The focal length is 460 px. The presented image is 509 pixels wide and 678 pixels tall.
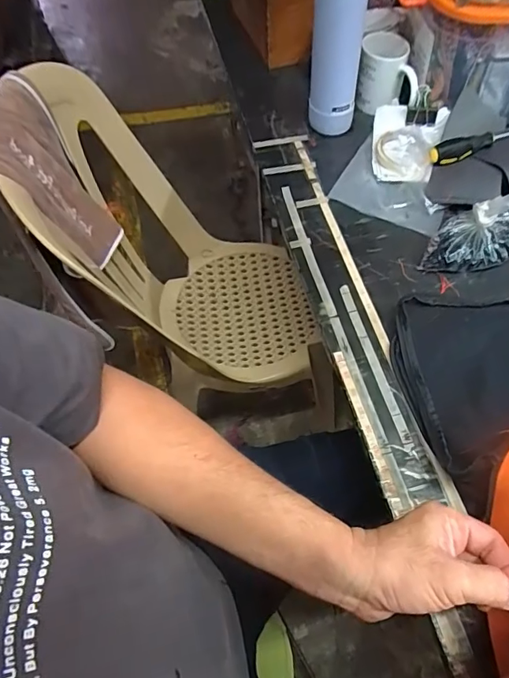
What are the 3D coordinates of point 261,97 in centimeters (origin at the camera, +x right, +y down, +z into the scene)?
(2.3, -43.1, 87.9)

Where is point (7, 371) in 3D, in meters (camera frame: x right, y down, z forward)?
(-0.136, 0.021, 0.281)

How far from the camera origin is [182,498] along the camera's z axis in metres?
0.34

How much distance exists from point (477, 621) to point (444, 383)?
253mm

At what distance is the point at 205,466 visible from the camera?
344mm

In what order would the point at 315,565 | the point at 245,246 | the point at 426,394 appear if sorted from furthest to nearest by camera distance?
the point at 245,246 → the point at 426,394 → the point at 315,565

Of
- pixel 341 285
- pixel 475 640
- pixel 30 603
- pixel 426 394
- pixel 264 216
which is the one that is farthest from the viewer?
pixel 264 216

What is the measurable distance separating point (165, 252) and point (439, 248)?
1.52 metres

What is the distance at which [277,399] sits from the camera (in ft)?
4.44

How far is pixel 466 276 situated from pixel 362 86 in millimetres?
387

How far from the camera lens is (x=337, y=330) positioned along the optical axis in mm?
594

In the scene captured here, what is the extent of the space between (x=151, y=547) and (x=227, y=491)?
0.205 ft

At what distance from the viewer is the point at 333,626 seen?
102.0 cm

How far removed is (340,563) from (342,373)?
0.29m

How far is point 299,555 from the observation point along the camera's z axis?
311mm

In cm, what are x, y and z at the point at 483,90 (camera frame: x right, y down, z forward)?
(38.1, -40.3, 73.9)

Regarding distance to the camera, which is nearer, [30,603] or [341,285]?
[30,603]

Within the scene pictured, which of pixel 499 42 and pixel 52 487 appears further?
pixel 499 42

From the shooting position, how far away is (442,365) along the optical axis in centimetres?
53.0

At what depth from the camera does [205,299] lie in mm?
1071

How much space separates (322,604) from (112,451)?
93.2cm

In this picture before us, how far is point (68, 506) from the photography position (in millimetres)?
266
